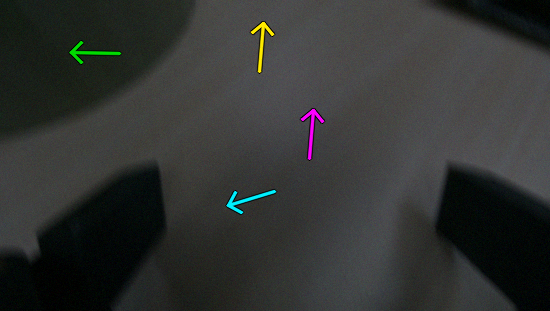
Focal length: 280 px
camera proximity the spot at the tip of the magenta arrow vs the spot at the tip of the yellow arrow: The spot at the tip of the magenta arrow.
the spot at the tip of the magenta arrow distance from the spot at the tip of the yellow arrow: 0.06 m.
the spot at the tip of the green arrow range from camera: 0.10 m.
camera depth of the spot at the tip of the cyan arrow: 0.10 m.
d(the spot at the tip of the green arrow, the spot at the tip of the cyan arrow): 0.08 m.
